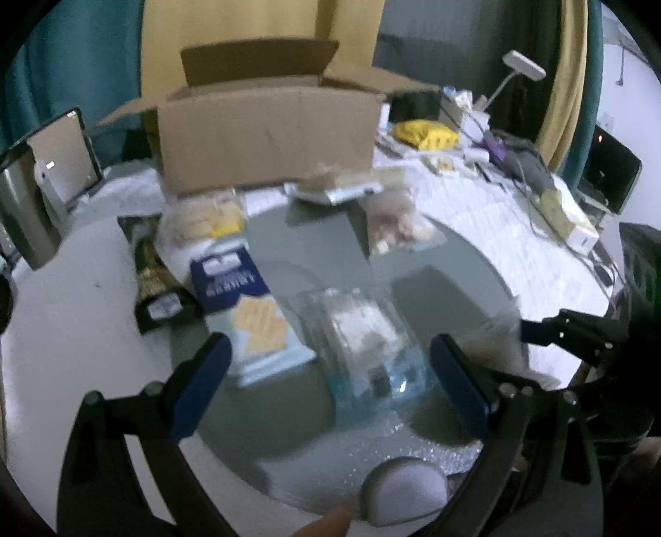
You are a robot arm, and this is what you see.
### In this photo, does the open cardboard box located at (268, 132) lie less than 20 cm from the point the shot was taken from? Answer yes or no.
No

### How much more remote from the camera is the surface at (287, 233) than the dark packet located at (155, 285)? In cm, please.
9.3 cm

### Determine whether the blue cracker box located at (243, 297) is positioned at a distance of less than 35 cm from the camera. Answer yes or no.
Yes

